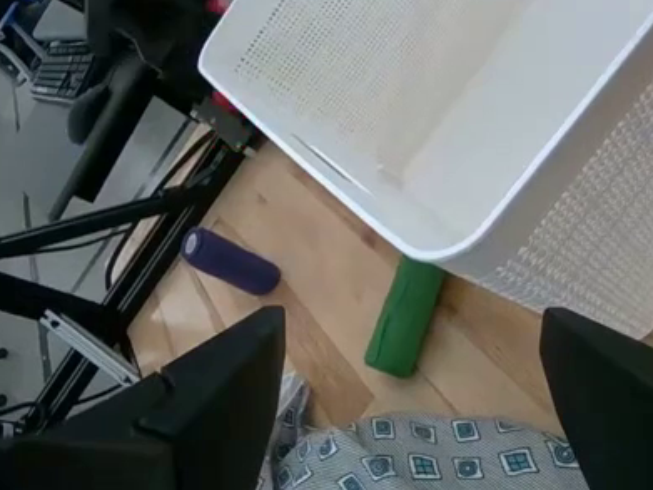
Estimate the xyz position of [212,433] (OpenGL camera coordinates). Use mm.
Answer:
(-15, -24, -72)

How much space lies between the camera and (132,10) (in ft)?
1.58

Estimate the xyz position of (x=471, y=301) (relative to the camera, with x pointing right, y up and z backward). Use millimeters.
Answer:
(114, -44, -418)

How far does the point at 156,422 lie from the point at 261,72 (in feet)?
1.26

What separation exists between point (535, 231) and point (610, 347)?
0.361ft

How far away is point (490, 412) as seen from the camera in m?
0.37

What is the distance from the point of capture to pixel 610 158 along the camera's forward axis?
0.617ft

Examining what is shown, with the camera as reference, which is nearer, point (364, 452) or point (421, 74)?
point (364, 452)

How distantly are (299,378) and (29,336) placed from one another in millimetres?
3579

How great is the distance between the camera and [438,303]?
439mm

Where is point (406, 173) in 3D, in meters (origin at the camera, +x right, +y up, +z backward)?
(0.076, 0.068, -0.506)

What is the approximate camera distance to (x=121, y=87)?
3.378 ft

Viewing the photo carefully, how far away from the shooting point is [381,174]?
0.48 m

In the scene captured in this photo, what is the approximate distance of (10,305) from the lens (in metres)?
0.70

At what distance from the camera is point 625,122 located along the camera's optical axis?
0.18m

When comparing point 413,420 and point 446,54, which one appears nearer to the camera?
point 413,420

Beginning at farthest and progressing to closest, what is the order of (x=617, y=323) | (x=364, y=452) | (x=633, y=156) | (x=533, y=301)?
(x=364, y=452)
(x=617, y=323)
(x=533, y=301)
(x=633, y=156)

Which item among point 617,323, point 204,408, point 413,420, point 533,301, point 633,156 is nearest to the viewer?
point 204,408

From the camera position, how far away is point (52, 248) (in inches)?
27.77

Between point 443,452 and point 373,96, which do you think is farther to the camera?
point 373,96

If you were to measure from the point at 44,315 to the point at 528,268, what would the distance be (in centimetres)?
68.9

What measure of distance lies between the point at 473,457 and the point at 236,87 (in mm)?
290
